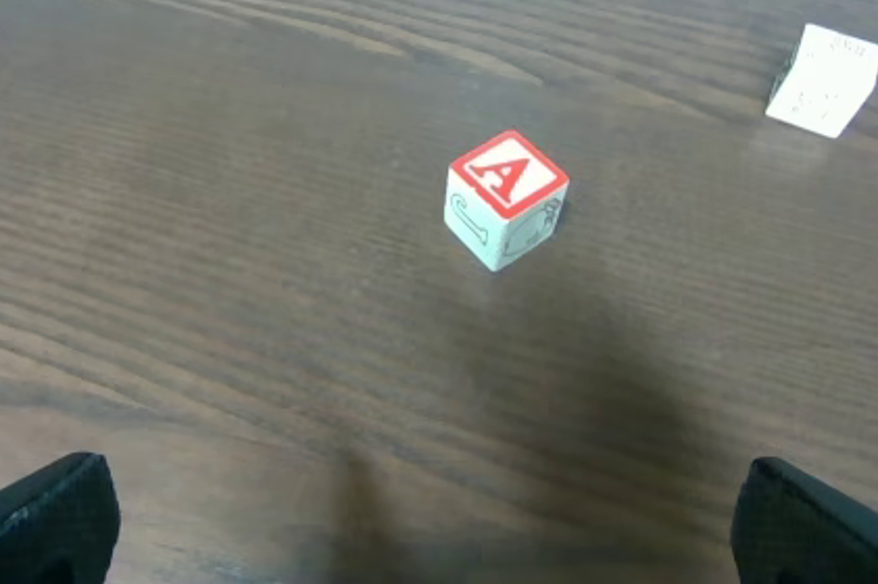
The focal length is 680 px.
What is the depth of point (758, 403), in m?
0.21
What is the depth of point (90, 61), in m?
0.29
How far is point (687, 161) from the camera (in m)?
0.27
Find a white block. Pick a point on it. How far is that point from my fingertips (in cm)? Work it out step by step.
Where the fingertips would meet: pixel (413, 492), depth ≈ 9.5 cm
White block: pixel (828, 76), depth ≈ 26.2 cm
Ahead = object depth - fingertip depth = 26.2 - 9.5 = 16.7 cm
Right of the fingertips ≈ 16.1 cm
Down from the fingertips ≈ -10.3 cm
Total distance = √(ahead² + right² + down²) = √(16.7² + 16.1² + (-10.3)²) = 25.4 cm
